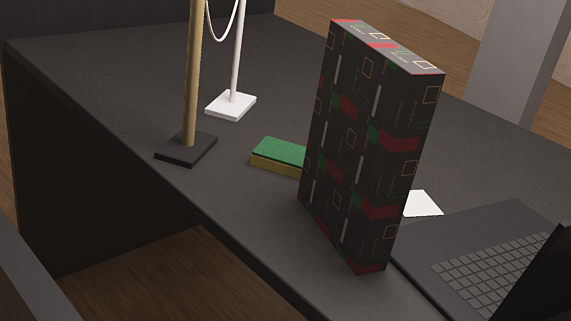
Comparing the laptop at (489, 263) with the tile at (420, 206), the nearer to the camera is the laptop.
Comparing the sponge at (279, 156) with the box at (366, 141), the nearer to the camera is the box.
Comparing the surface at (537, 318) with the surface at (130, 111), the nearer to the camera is the surface at (537, 318).
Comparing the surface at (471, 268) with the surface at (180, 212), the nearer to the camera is the surface at (471, 268).
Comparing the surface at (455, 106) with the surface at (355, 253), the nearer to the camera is the surface at (355, 253).
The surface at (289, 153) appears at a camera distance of 40.4 inches.
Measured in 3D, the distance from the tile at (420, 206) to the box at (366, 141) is 11.4 inches.
